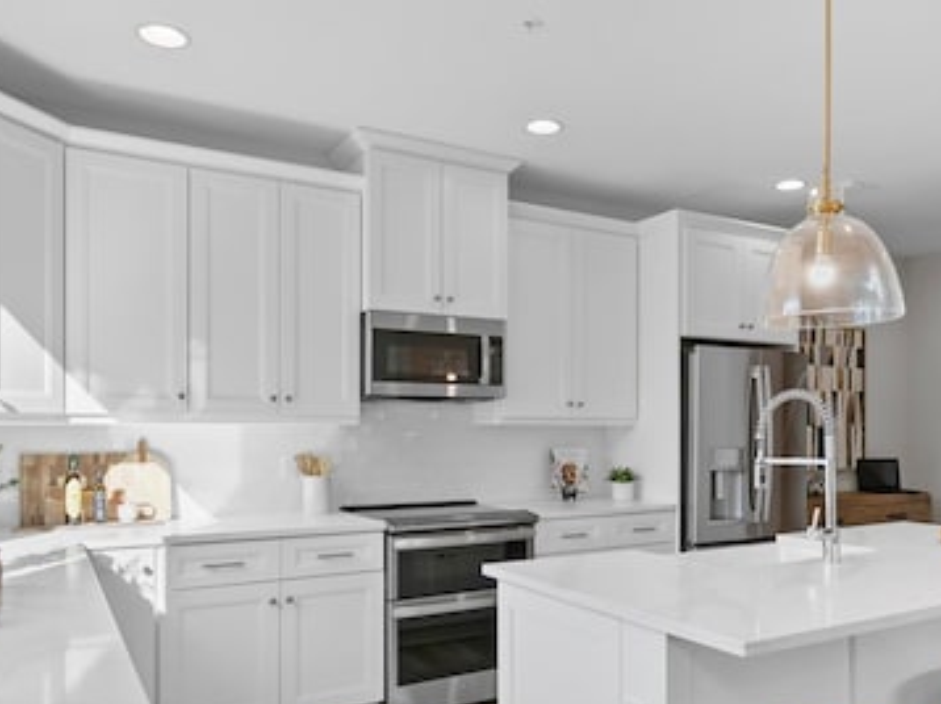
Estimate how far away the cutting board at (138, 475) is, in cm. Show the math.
Edges: (138, 439), (138, 521)
Physical size ≈ 35.4 cm
Apparent size = 521 − 439 = 82 px
Focal length ≈ 840 px
Depth = focal length × physical size / apparent size = 840 × 35.4 / 82 = 362.6 cm
